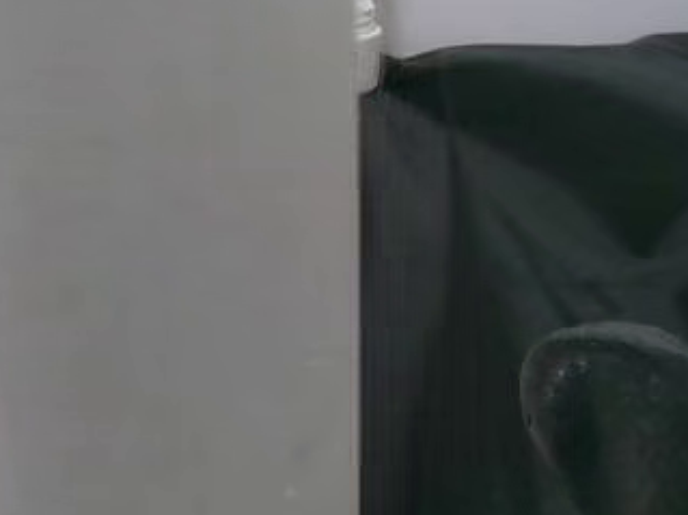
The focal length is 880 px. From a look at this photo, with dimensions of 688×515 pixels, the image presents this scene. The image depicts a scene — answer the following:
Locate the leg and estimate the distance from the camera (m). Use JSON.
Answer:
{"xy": [102, 272], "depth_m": 0.054}

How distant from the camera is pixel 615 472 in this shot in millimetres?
84

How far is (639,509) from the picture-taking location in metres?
0.08

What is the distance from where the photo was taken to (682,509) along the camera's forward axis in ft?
0.25

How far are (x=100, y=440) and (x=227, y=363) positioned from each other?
0.01 m

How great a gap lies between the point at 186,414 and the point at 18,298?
0.52 inches

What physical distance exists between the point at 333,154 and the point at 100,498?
0.03m

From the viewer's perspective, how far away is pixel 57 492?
0.189 feet

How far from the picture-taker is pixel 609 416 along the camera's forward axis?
3.36 inches

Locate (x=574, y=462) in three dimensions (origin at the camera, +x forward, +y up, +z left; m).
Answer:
(0.091, -0.020, -0.023)

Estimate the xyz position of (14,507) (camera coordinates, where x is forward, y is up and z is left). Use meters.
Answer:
(0.059, -0.018, 0.023)

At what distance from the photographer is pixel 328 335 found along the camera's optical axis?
0.200 feet

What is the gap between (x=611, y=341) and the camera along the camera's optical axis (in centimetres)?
9.0

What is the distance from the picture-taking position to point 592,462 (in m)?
0.09
